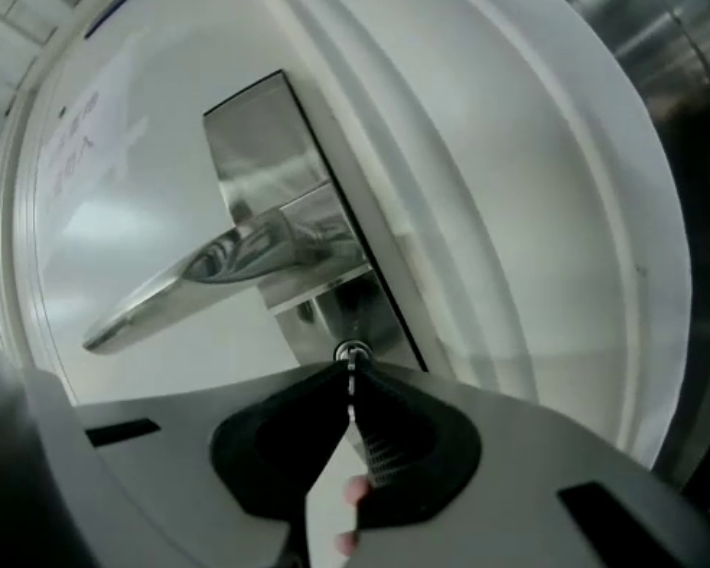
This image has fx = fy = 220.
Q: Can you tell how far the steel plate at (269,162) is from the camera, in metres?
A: 0.115 m
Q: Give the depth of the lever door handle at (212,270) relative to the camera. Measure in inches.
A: 2.6 in
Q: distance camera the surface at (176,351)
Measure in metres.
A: 0.144 m
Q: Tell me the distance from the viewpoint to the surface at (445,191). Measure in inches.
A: 3.6 in
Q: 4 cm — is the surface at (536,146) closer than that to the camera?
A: No
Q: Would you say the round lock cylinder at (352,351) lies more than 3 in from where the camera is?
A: Yes
